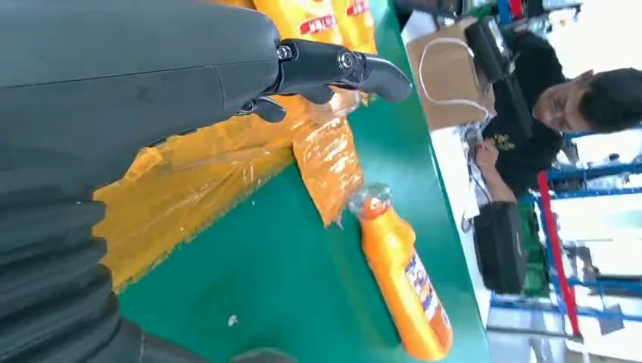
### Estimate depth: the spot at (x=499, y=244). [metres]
It's 0.95 metres away.

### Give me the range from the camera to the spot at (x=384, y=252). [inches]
Its depth is about 17 inches.

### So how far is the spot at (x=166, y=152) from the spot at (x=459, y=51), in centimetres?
Somewhere around 59 centimetres.

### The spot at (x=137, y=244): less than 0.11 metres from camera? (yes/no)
no

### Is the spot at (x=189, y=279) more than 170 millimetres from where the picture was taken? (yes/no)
yes

